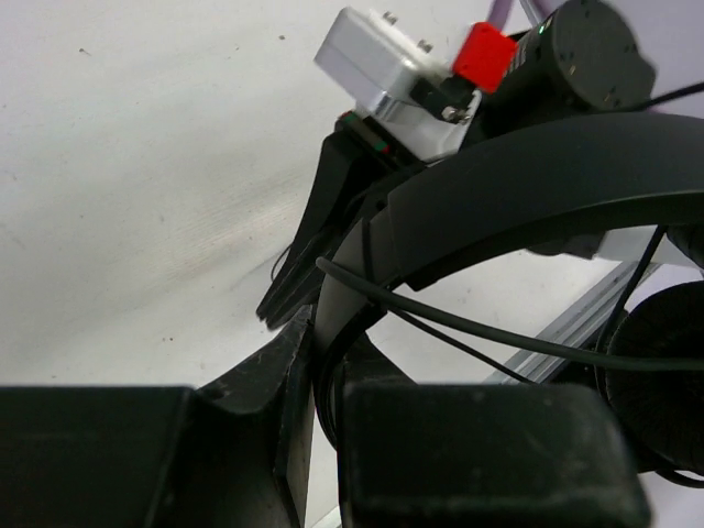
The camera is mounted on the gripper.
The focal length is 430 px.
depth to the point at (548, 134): 0.08 metres
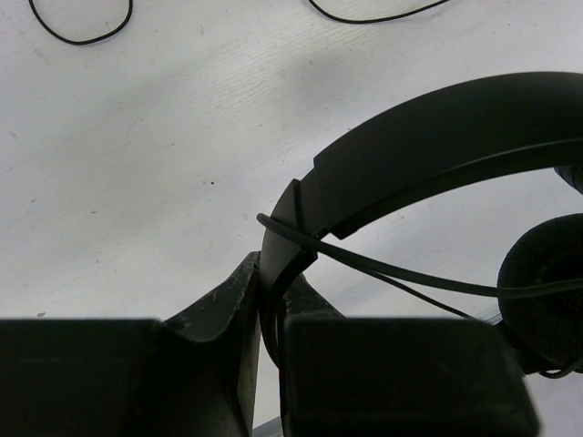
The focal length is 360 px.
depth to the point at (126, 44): 0.27 metres
